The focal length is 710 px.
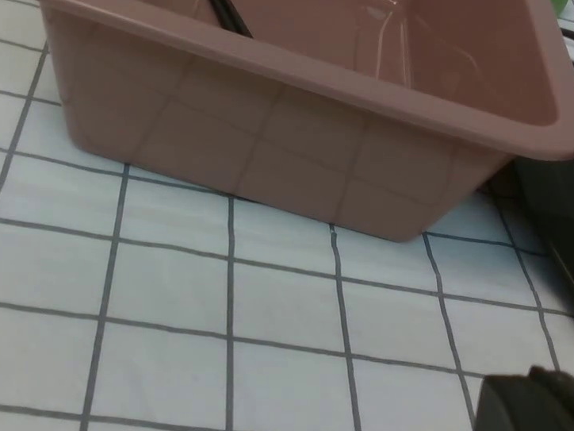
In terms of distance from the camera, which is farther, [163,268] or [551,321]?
[551,321]

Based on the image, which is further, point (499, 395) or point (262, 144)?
point (262, 144)

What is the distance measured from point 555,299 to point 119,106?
0.21 metres

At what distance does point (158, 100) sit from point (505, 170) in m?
0.21

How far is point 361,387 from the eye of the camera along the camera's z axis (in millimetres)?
267

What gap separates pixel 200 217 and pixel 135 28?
0.09 m

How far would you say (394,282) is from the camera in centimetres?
31.3

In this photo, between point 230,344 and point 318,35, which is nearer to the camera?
point 230,344

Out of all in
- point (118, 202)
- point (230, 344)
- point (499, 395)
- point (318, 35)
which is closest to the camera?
point (499, 395)

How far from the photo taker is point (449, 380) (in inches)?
11.14

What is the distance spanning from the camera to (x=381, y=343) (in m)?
0.29

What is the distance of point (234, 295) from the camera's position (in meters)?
0.28

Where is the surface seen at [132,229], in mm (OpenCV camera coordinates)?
(-63, 6, 287)

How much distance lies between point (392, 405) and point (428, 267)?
0.08 m

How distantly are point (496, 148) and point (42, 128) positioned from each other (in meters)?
0.19

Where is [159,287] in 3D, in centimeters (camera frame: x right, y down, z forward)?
(-4.9, 2.8, 27.0)

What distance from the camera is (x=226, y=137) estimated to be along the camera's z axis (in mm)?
284

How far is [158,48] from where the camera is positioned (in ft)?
0.82

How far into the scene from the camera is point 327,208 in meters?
0.31

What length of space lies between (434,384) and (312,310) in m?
0.06

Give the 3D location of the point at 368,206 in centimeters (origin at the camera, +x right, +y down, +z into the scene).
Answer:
(3.5, -0.4, 30.8)

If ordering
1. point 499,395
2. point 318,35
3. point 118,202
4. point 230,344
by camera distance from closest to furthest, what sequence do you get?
point 499,395 → point 230,344 → point 118,202 → point 318,35

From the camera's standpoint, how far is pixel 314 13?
47.2 centimetres
